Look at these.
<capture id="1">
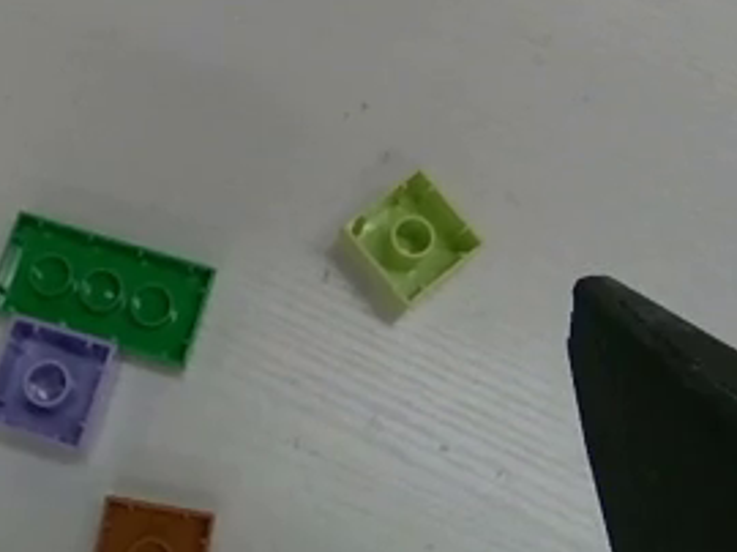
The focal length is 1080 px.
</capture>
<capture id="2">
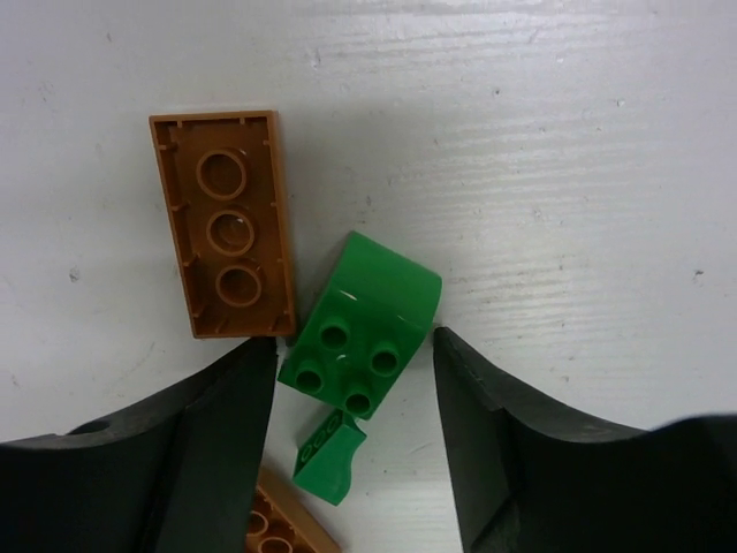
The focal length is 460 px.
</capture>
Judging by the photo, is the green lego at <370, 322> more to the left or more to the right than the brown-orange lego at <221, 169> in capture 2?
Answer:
right
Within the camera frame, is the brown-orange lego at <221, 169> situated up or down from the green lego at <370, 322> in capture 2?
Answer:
up
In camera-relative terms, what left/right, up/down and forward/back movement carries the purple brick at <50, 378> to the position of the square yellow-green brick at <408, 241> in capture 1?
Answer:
right: 4.1 inches, up: 1.5 inches and forward: 0.9 inches
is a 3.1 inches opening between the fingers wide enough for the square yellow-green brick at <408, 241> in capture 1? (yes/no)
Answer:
yes
